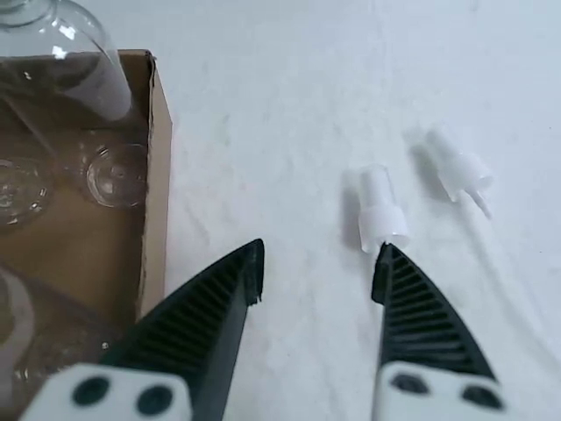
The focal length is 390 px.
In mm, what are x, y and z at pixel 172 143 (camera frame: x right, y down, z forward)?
(-66, -38, 223)

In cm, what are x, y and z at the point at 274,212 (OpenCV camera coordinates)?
(-0.8, 0.1, 20.6)

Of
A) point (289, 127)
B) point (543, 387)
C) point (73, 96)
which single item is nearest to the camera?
point (73, 96)

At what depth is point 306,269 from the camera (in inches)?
7.56

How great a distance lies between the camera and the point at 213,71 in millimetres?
251

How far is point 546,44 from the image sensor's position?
0.281 metres

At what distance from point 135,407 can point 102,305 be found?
0.123 m

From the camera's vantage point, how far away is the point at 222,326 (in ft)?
0.317

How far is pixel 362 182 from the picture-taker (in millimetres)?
203

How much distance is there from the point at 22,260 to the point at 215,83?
0.468 feet

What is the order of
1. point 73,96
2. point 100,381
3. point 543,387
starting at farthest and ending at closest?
point 543,387, point 73,96, point 100,381

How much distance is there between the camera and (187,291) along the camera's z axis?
0.107 metres

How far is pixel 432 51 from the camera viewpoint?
27.0 cm

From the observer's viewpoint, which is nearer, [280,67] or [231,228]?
[231,228]

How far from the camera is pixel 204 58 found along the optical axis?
0.256 m

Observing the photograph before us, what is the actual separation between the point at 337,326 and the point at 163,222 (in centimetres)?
9.3

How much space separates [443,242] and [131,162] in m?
0.167

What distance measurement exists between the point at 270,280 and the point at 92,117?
0.337ft

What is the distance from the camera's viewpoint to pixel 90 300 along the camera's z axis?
0.179 metres

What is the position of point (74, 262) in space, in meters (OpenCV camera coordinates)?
(-0.101, 0.024, 0.187)

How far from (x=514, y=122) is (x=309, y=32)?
145 mm

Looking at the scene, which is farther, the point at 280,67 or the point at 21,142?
the point at 280,67

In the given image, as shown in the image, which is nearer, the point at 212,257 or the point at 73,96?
the point at 73,96
